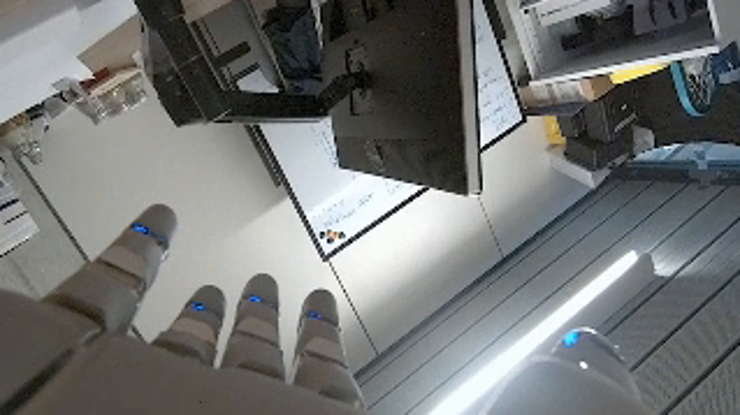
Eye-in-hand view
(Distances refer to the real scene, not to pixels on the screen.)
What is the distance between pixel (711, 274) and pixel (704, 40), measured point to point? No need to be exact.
It comes to 0.8m.
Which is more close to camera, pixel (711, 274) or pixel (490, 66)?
Pixel (711, 274) is closer.
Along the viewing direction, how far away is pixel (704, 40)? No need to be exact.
1.9m, roughly.
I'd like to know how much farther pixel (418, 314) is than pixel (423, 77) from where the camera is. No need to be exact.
Close to 1.8m.
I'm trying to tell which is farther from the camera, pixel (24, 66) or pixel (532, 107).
Pixel (532, 107) is the more distant one.
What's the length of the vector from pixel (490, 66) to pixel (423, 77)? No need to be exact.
About 1.8m apart.
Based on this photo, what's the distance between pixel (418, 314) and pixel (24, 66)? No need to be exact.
Straight line: 2.1m.
